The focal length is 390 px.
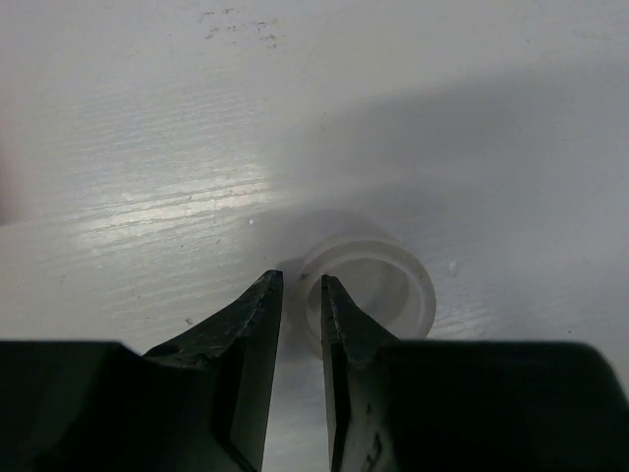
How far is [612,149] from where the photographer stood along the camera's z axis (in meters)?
0.15

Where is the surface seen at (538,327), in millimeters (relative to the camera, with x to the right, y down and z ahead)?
(94, 37, 162)

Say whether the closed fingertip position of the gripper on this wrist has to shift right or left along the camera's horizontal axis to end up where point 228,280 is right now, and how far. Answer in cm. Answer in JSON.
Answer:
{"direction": "left", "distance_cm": 2.9}

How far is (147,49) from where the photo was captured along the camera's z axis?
14.3cm

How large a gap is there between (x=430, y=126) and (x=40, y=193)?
0.15m

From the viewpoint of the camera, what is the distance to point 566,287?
0.16 m

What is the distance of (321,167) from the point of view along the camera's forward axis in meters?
0.15

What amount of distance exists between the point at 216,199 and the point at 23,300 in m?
0.09

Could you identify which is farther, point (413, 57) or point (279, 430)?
point (279, 430)

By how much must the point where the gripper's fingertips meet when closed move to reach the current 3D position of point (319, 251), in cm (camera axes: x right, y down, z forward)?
(0.8, -1.2, 0.5)

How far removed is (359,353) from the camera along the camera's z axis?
74 mm

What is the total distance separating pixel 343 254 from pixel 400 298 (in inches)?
1.18

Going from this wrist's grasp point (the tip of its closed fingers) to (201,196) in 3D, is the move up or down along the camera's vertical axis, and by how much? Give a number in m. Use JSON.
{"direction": "up", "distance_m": 0.034}

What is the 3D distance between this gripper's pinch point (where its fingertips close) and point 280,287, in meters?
0.007

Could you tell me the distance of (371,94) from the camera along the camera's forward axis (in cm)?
14.7

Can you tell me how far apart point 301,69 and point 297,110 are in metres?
0.01

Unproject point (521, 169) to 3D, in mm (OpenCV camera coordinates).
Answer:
(82, -28, 152)

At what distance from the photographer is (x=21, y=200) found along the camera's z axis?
0.15m

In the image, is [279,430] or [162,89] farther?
[279,430]

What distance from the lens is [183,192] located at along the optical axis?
5.93 inches

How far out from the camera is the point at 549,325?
16.2 centimetres

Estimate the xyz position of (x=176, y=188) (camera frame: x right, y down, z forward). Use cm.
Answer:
(-5.4, -2.0, 15.0)

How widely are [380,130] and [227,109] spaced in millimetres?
59

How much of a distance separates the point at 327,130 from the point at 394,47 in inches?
1.56
